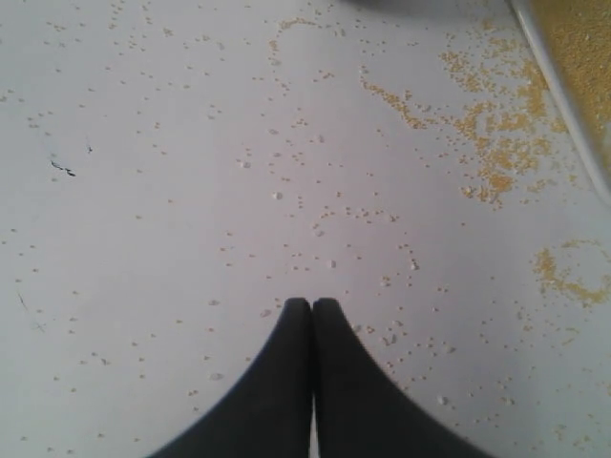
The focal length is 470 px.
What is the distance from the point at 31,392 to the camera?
0.745ft

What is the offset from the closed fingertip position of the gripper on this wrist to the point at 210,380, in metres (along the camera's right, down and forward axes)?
(-0.050, 0.057, 0.123)

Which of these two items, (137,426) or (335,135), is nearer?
(137,426)

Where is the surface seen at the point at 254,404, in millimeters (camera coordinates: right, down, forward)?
(-8, 30, 73)

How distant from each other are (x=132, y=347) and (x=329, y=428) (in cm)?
19.9

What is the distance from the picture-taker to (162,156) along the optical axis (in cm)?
26.0

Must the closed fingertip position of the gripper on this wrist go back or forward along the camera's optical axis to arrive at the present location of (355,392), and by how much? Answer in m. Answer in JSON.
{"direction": "back", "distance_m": 0.044}

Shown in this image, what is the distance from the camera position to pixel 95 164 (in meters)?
0.253

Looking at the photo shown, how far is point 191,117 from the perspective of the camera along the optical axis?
26.8cm

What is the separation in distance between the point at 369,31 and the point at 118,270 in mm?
207

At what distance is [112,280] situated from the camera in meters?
0.243

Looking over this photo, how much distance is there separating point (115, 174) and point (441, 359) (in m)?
0.207

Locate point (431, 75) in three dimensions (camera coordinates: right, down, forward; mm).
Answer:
(81, -84, 301)

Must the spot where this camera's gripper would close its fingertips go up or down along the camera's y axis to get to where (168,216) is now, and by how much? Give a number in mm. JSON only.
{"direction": "up", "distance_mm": 27}

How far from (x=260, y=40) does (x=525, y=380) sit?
253 mm

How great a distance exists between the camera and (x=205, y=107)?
0.887 feet

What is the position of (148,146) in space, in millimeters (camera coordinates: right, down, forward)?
(-86, -34, 260)

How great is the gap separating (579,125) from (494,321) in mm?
141

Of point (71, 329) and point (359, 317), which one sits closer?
point (71, 329)

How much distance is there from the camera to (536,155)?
30.4 cm

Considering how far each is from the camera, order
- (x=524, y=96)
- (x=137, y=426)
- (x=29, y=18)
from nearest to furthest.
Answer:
(x=137, y=426) < (x=29, y=18) < (x=524, y=96)

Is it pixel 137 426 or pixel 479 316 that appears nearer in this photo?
pixel 137 426

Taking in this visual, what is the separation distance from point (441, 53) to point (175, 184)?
188mm

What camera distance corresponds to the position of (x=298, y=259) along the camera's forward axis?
0.263 m

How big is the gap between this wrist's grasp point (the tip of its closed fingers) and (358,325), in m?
0.149

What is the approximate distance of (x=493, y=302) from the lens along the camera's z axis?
280 mm

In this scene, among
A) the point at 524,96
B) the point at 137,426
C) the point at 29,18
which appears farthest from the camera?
the point at 524,96
